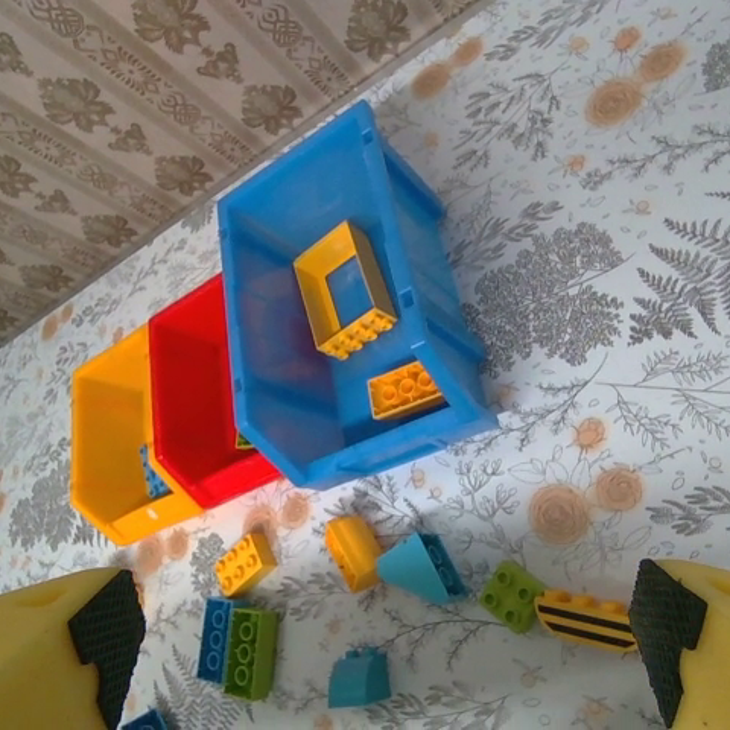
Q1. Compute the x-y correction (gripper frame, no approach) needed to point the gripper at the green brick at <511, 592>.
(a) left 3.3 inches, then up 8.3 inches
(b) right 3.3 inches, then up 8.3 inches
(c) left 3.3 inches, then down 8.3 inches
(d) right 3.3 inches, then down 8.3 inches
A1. d

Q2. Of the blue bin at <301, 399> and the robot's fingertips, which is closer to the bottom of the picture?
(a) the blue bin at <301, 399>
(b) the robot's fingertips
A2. b

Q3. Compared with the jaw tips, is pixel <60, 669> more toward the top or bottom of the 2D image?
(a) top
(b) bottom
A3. b

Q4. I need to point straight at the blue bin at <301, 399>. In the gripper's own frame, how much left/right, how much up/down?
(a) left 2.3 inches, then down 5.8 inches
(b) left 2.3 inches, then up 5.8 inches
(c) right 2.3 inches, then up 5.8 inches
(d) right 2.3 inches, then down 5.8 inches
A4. a

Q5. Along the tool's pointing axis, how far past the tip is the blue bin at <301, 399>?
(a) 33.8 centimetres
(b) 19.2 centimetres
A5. a

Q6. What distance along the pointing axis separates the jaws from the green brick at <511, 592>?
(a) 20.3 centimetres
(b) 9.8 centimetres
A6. a

